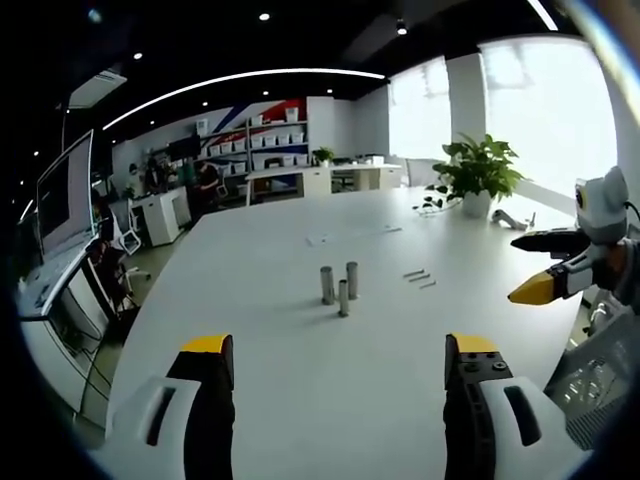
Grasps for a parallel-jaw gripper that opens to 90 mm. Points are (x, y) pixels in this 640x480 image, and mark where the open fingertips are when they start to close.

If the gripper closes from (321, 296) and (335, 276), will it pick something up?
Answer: Yes

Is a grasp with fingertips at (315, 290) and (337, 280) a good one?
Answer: Yes

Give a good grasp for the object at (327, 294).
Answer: [[315, 286], [339, 284]]

